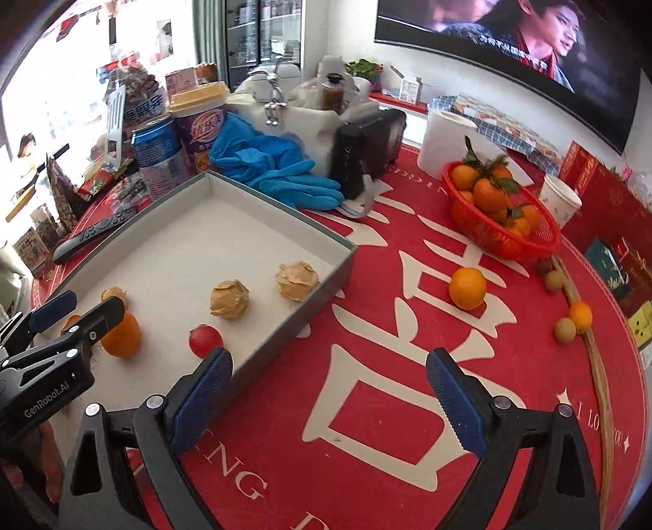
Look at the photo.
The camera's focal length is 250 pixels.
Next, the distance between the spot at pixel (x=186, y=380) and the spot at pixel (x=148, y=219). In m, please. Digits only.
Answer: 0.227
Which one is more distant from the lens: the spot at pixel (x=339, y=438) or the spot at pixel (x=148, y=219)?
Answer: spot at pixel (x=148, y=219)
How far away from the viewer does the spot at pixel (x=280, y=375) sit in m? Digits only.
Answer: 0.157
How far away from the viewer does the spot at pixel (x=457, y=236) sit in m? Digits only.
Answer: 0.256
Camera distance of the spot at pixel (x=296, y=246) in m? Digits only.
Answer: 0.224
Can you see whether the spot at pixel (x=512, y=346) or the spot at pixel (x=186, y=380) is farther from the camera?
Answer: spot at pixel (x=512, y=346)
